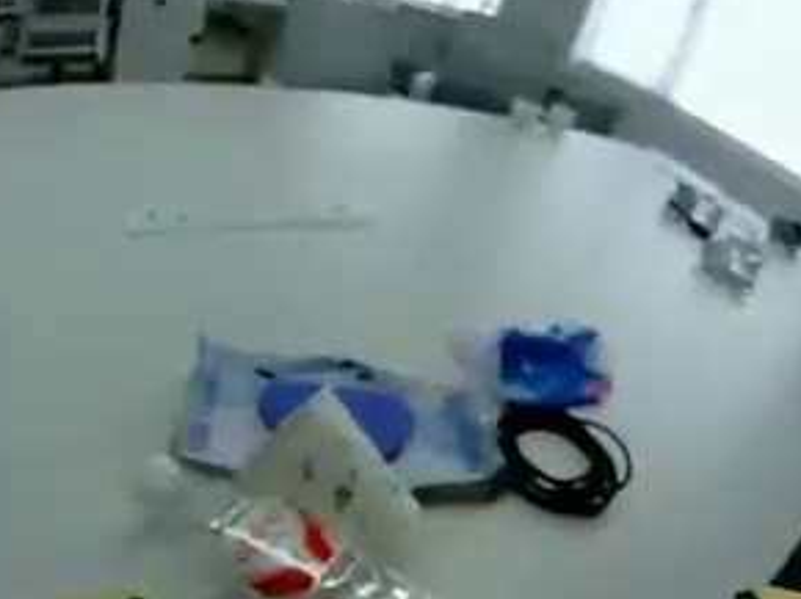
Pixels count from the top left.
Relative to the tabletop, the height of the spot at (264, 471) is 6.0 cm.
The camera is 28.4 cm above the tabletop.
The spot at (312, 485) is 6.0 cm above the tabletop.
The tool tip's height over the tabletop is 17.4 cm.
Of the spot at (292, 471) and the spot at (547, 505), the spot at (292, 471) is higher.
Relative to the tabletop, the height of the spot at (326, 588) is 5.1 cm.
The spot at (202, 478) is 0.0 cm above the tabletop.
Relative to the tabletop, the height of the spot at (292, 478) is 6.1 cm.
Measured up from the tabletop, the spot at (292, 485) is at 5.9 cm.
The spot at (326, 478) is 6.4 cm above the tabletop.
